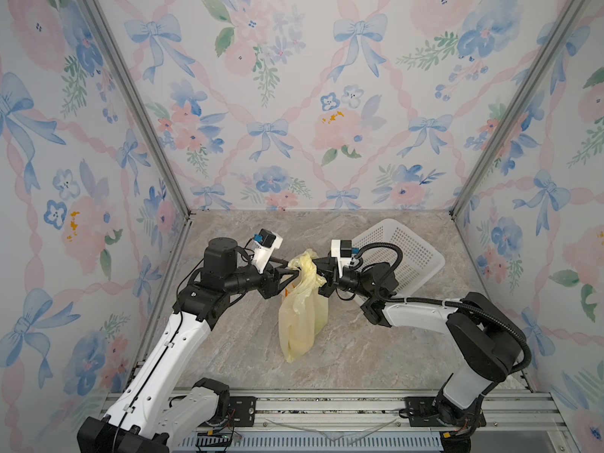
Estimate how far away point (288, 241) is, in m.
1.144
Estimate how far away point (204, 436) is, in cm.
74.2
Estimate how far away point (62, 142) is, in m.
0.620
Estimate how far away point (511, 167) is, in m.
0.950
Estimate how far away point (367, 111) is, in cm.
93.7
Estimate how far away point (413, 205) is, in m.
1.265
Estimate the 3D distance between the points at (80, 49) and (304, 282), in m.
0.789
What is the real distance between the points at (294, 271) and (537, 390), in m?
0.824
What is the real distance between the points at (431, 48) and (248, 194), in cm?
80.3
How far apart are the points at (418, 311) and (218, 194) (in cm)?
93.9
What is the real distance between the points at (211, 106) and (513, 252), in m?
1.106
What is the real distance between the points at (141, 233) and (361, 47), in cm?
90.0
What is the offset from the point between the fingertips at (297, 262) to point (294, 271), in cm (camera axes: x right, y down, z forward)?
-0.8, 2.1, -1.4
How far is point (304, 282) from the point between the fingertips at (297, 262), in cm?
5.4
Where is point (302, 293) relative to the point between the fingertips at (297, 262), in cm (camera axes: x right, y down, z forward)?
1.3, 7.0, -3.7
